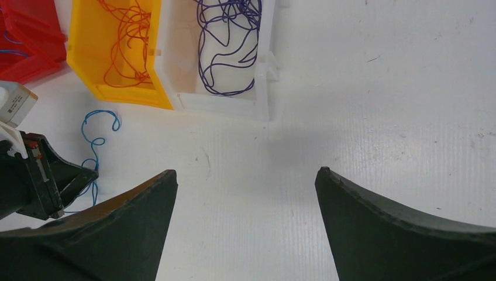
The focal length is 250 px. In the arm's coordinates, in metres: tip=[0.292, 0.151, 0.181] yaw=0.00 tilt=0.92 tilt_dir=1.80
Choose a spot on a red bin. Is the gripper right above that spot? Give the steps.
Red bin: at (33, 39)
Where the gripper would land: (281, 153)
Offset right in the image ≈ -0.336 m
Offset up in the image ≈ 0.156 m
Image right, in the arm's axes = (cos(yaw), sin(yaw)) = (cos(0.00), sin(0.00)) = (1.000, 0.000)
Image up, in the arm's axes = (-sin(yaw), cos(yaw)) = (0.000, 1.000)
Move = offset right × image right + offset up × image up = -0.336 × (1.000, 0.000) + 0.156 × (0.000, 1.000) = (-0.336, 0.156) m
New position = tip + move = (0.292, 0.151) + (-0.336, 0.156) = (-0.044, 0.307) m
Distance to move = √((-0.336)² + 0.156²) = 0.370 m
Lined up (within 0.02 m)? 0.370 ≥ 0.02, so no
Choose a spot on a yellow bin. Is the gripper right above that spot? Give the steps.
Yellow bin: at (93, 23)
Where the gripper would land: (281, 153)
Offset right in the image ≈ -0.226 m
Offset up in the image ≈ 0.163 m
Image right, in the arm's axes = (cos(yaw), sin(yaw)) = (cos(0.00), sin(0.00)) = (1.000, 0.000)
Image up, in the arm's axes = (-sin(yaw), cos(yaw)) = (0.000, 1.000)
Move = offset right × image right + offset up × image up = -0.226 × (1.000, 0.000) + 0.163 × (0.000, 1.000) = (-0.226, 0.163) m
New position = tip + move = (0.292, 0.151) + (-0.226, 0.163) = (0.066, 0.314) m
Distance to move = √((-0.226)² + 0.163²) = 0.279 m
Lined up (within 0.02 m)? 0.279 ≥ 0.02, so no
